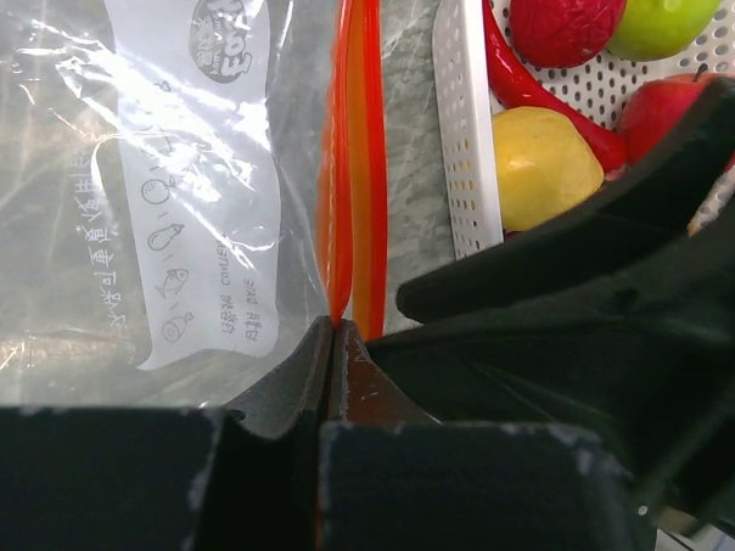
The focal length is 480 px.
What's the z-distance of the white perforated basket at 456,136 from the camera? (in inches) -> Somewhere near 10.9 inches.
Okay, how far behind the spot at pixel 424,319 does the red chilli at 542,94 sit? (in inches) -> The red chilli at 542,94 is 4.8 inches farther back.
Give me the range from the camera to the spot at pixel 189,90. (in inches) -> 10.4 inches.
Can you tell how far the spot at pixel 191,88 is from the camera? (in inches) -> Looks like 10.4 inches.
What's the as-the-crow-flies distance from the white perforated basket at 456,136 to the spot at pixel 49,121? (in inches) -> 8.7 inches
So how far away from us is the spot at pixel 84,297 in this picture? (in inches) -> It's 10.4 inches away.
